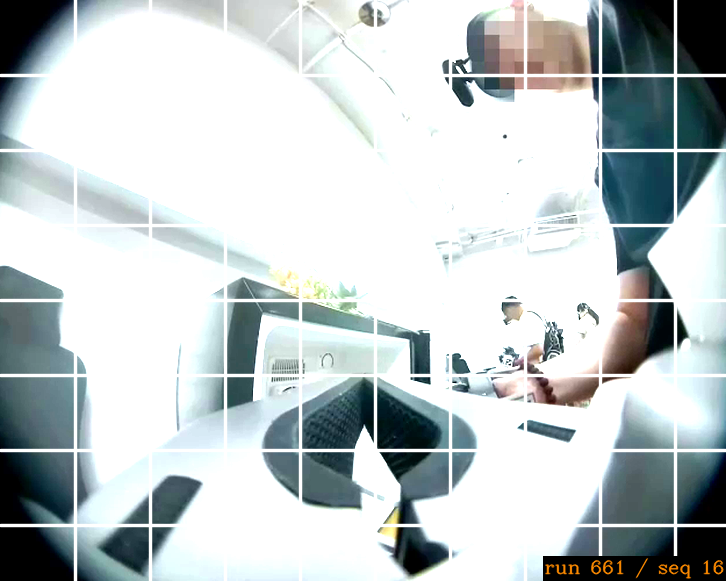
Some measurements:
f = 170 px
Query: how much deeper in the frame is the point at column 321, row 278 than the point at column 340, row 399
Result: about 197 millimeters
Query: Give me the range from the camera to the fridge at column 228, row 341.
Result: about 93 millimeters
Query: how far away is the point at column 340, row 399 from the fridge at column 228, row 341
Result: about 78 millimeters
